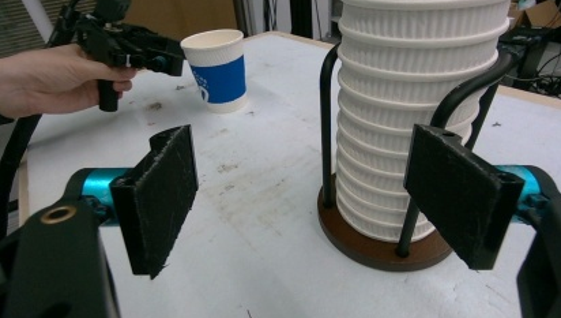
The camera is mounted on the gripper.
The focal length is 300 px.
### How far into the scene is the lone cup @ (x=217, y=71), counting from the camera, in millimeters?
365 millimeters

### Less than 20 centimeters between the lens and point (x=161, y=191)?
Yes

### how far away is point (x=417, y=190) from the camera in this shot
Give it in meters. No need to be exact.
0.10 meters

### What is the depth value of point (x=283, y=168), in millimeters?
294 millimeters

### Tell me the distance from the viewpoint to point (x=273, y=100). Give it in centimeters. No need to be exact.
42 centimeters

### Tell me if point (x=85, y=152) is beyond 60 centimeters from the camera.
No

